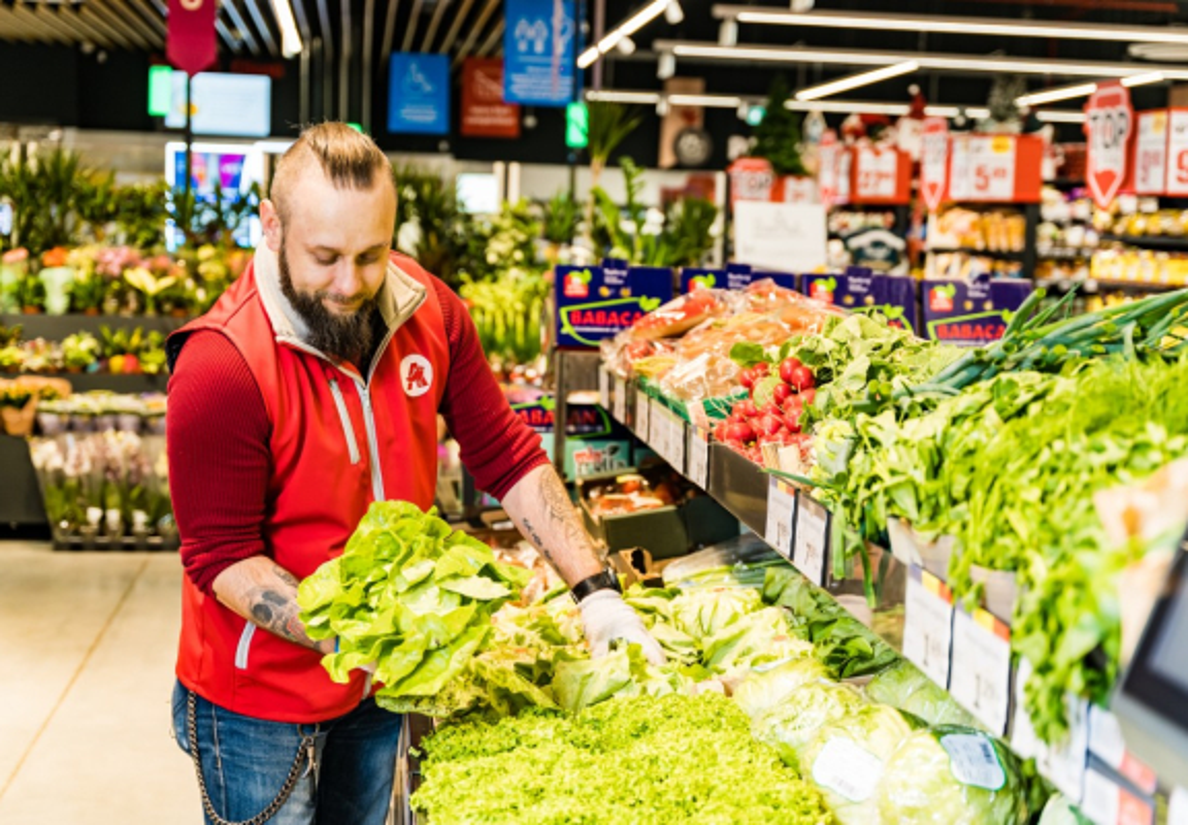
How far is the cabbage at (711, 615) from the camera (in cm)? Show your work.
Opposite edges: (681, 629), (754, 589)
Real size ≈ 18.8 cm
Size in the image = √((754 - 681)² + (629 - 589)²) = 83 px
Focal length ≈ 1280 px
Distance = focal length × real size / size in the image = 1280 × 18.8 / 83 = 289.9 cm
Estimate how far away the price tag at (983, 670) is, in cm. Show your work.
Opposite edges: (989, 614), (983, 725)
Real size ≈ 11.4 cm
Size in the image = √((989 - 983)² + (725 - 614)²) = 111 px
Distance = focal length × real size / size in the image = 1280 × 11.4 / 111 = 131.5 cm
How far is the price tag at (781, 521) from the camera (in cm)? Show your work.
Opposite edges: (782, 479), (777, 552)
Real size ≈ 11.6 cm
Size in the image = √((782 - 777)² + (552 - 479)²) = 73 px
Distance = focal length × real size / size in the image = 1280 × 11.6 / 73 = 203.4 cm
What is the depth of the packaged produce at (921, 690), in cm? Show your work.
Opposite edges: (870, 679), (978, 723)
Real size ≈ 19.3 cm
Size in the image = √((978 - 870)² + (723 - 679)²) = 117 px
Distance = focal length × real size / size in the image = 1280 × 19.3 / 117 = 211.1 cm
